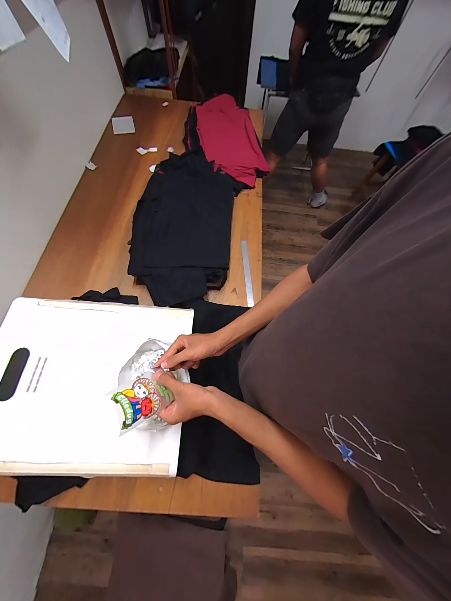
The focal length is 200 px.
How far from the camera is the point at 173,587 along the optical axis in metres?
0.61

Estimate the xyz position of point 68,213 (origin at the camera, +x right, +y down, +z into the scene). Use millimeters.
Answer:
(-715, -397, 934)

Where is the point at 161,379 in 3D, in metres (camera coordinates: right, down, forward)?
(-0.126, 0.155, 0.402)

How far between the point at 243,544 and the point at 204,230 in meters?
1.66

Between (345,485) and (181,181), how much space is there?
1066mm

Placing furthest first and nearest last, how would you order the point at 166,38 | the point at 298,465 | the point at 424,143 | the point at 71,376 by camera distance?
the point at 424,143 > the point at 166,38 > the point at 71,376 > the point at 298,465

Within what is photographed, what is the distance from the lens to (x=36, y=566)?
3.391 ft

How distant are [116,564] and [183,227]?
1.13 metres

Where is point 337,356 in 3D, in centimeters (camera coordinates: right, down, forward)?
(12.4, 6.2, 22.5)

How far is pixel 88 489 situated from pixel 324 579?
140.4cm

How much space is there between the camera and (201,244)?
33.66 inches

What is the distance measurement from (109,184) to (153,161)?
9.89 inches

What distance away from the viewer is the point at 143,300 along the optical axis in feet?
2.61

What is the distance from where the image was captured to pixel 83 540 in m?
1.10

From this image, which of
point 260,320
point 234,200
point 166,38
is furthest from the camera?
point 166,38

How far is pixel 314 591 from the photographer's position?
1054mm

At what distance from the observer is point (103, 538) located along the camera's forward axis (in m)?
1.12

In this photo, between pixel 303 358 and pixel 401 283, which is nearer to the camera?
pixel 401 283

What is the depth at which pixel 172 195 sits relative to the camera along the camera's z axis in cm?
87.1

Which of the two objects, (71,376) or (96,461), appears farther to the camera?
(71,376)

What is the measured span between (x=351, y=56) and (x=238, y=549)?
9.230 feet

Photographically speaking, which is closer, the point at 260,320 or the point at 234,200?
the point at 260,320

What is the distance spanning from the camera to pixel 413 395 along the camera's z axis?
0.16 meters
